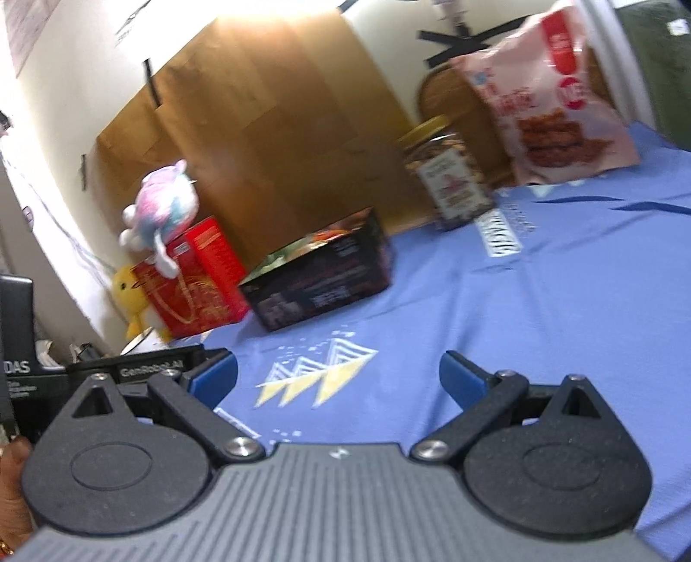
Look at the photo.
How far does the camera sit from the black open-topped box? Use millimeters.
About 414 mm

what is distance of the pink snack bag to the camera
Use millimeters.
About 301 mm

